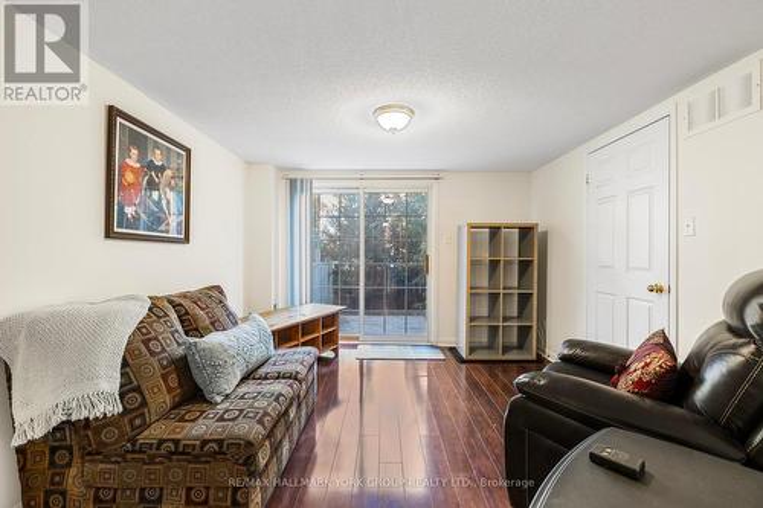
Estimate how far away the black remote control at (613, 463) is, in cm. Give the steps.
Edges: (590, 450), (645, 473)
Actual size across the view ≈ 16.5 cm
Size in the image = √((645 − 590)² + (473 − 450)²) = 60 px
Focal length ≈ 350 px
Distance from the camera = focal length × actual size / size in the image = 350 × 16.5 / 60 = 96.2 cm
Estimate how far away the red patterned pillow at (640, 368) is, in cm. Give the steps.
Edges: (664, 330), (616, 389)
Actual size across the view ≈ 32.6 cm
Size in the image = √((664 − 616)² + (389 − 330)²) = 76 px
Distance from the camera = focal length × actual size / size in the image = 350 × 32.6 / 76 = 150.1 cm
